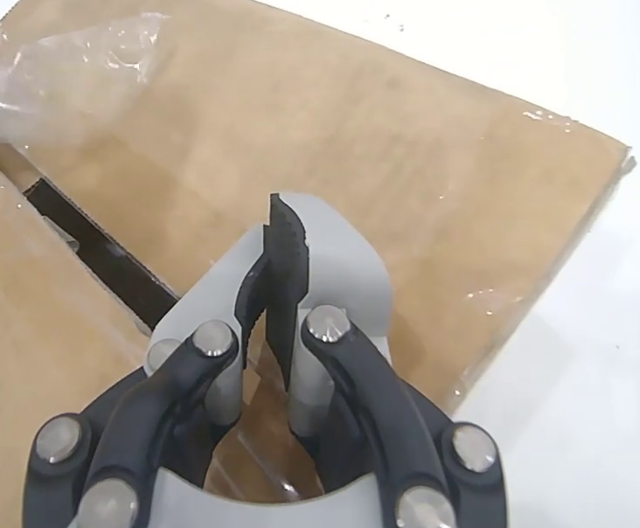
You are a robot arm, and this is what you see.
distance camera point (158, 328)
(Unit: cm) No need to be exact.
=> 9 centimeters
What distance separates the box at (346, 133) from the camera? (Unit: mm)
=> 143 millimeters
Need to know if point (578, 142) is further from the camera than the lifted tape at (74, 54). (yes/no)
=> no
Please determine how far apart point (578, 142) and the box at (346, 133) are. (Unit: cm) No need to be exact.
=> 7 centimeters
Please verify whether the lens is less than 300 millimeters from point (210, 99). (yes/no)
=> yes
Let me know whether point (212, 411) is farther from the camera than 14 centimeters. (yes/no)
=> no
